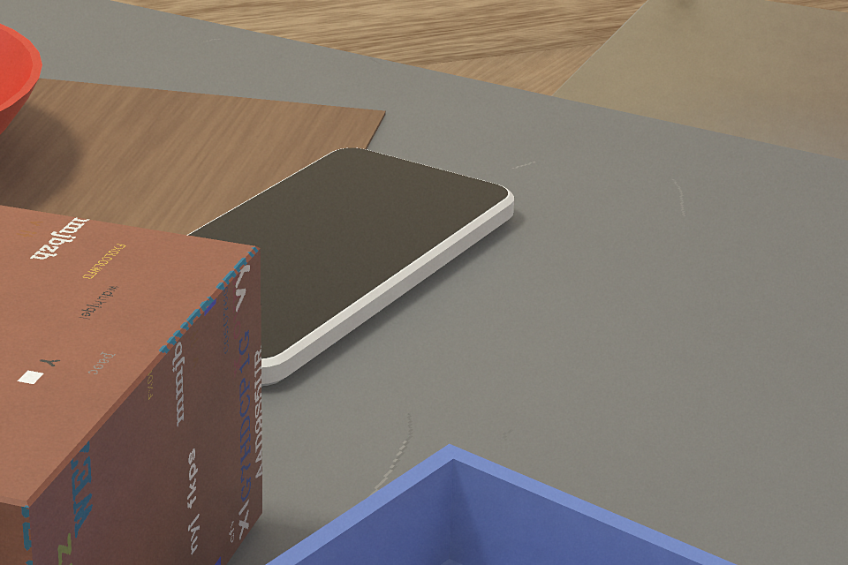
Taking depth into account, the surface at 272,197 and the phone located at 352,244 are 4 cm apart.
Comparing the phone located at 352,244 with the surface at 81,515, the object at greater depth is the phone located at 352,244.
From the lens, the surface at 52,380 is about 39 cm away.
